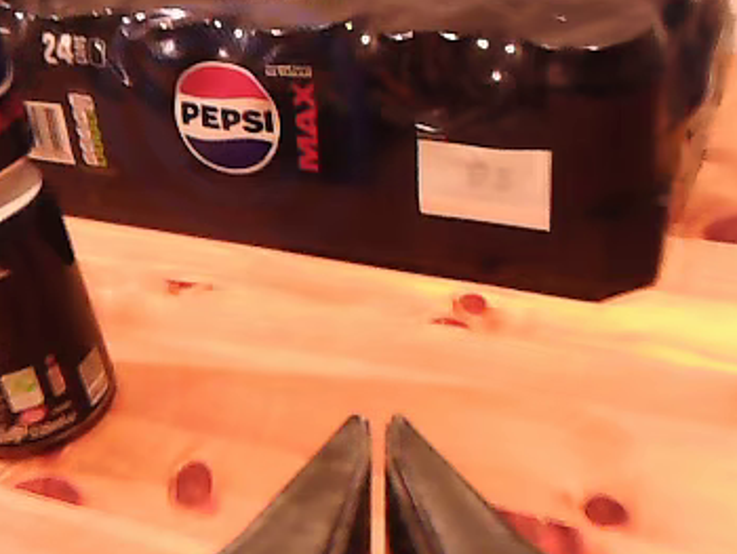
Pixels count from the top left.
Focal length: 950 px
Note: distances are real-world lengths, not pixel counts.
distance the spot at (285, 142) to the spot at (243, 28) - 56 millimeters
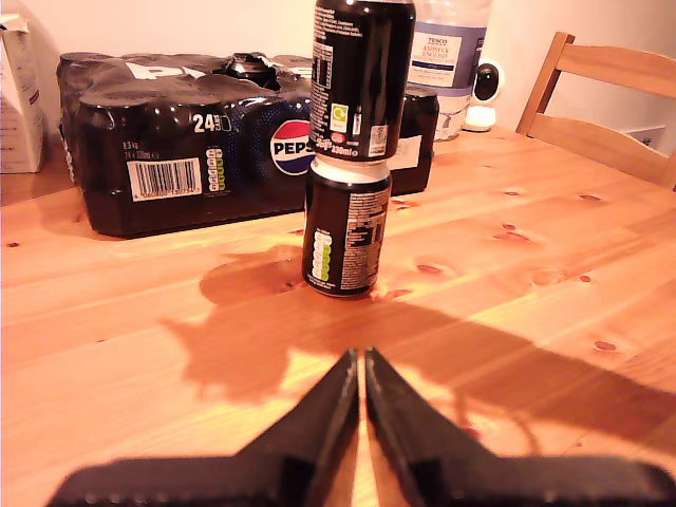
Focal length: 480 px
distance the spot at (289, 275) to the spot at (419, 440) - 339 millimeters
